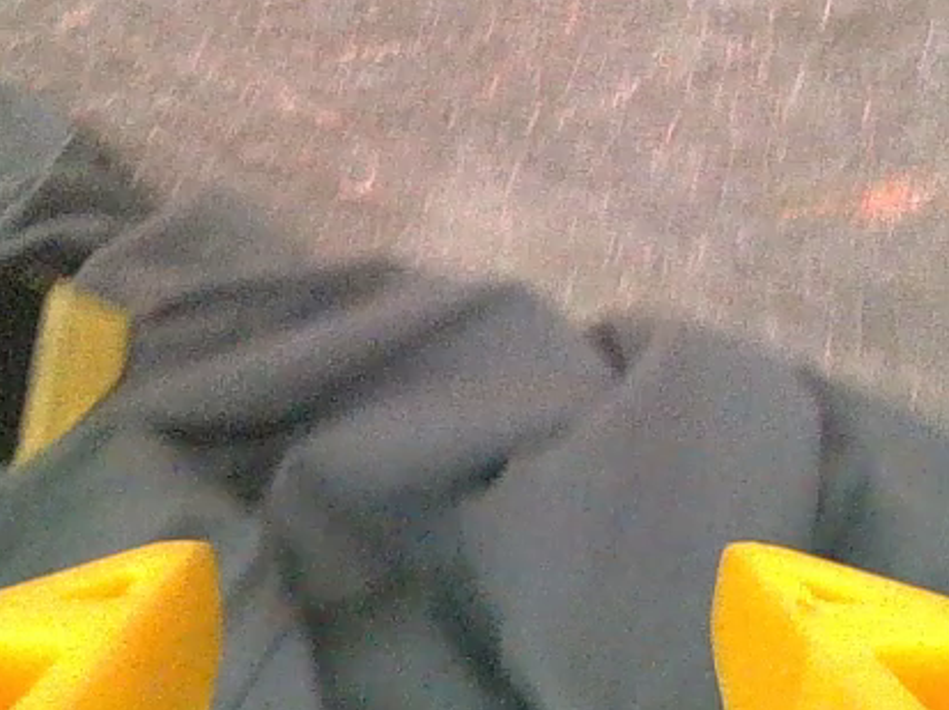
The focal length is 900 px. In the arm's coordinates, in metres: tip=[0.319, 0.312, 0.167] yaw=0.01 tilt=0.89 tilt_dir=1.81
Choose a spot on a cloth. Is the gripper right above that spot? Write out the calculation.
Cloth: pixel (469, 502)
Going straight down, the gripper lands at: (601, 604)
Offset right in the picture ~ -0.030 m
Offset up in the picture ~ 0.022 m
Picture right, in the arm's axes = (cos(yaw), sin(yaw)) = (cos(0.01), sin(0.01)) = (1.000, 0.010)
Picture up, in the arm's axes = (-sin(yaw), cos(yaw)) = (-0.010, 1.000)
Move = offset right * picture right + offset up * picture up = -0.030 * (1.000, 0.010) + 0.022 * (-0.010, 1.000) = (-0.030, 0.022) m
Target = tip + move = (0.319, 0.312) + (-0.030, 0.022) = (0.289, 0.334) m
Distance to move = sqrt((-0.030)**2 + 0.022**2) = 0.037 m
Lined up (within 0.02 m)? 0.037 >= 0.02, so no
